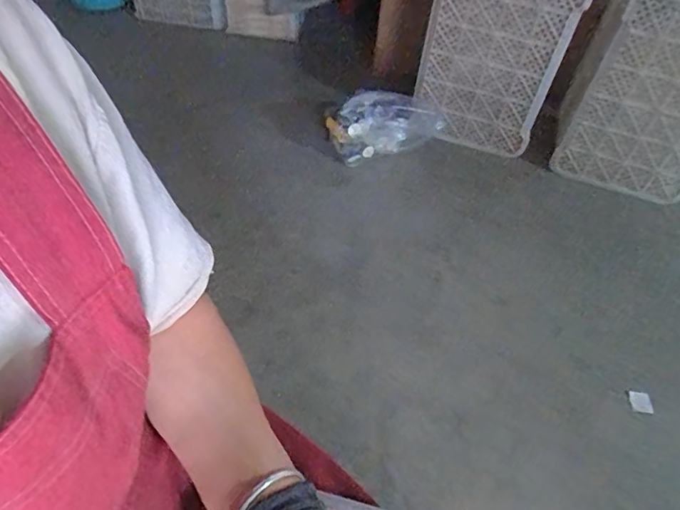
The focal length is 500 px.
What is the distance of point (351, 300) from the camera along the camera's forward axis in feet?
4.54

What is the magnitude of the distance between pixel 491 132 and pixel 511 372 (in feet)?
2.72

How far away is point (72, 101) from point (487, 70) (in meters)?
1.47

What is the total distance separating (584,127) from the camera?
1.70m

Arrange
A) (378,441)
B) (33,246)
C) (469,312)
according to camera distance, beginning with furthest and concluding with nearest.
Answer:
(469,312) → (378,441) → (33,246)

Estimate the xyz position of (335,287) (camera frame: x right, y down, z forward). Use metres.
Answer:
(-0.013, 0.091, 1.408)

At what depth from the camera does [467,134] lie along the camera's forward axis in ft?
5.62

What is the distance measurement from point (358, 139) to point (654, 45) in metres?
0.83

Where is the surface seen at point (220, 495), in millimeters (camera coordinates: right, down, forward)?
(-89, 179, 376)

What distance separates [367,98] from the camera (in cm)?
160.1

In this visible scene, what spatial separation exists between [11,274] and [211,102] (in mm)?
2111

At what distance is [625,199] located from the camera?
5.475ft

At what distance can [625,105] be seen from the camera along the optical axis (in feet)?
4.94

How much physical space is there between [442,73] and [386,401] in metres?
1.02

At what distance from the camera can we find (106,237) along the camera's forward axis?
242mm

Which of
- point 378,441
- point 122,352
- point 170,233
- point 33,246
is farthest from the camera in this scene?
point 378,441

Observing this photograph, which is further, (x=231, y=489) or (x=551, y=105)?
(x=551, y=105)

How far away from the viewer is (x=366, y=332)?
4.316 feet

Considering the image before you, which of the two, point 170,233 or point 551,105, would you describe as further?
point 551,105

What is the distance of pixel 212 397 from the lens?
387 millimetres

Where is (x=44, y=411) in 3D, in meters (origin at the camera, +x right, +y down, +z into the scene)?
(-0.119, 0.063, 0.203)

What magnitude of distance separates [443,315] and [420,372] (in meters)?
0.19

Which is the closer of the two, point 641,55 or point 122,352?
point 122,352
